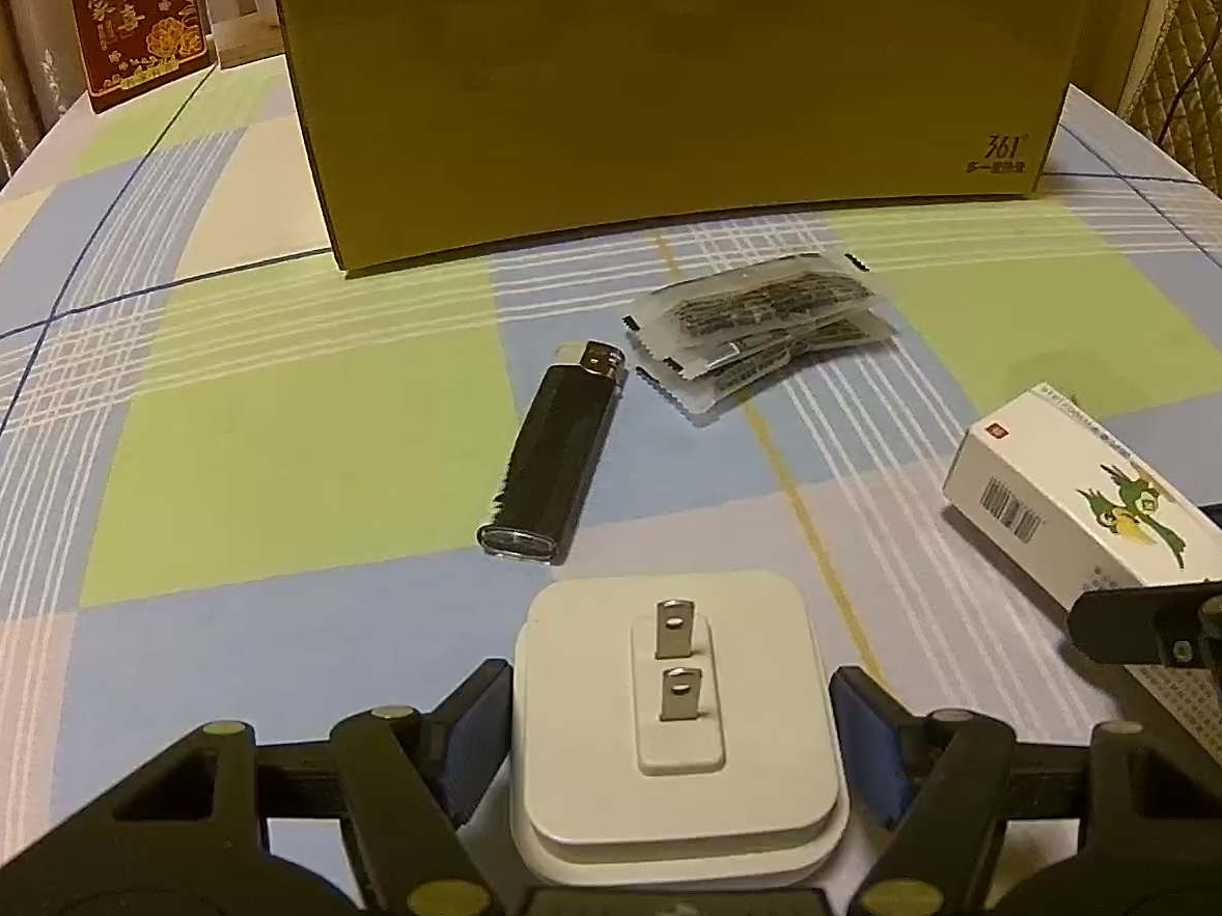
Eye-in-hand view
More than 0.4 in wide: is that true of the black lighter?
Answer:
yes
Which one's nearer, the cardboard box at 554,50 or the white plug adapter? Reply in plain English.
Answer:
The white plug adapter.
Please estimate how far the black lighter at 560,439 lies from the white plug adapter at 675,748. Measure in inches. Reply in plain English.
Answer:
Roughly 4.6 in.
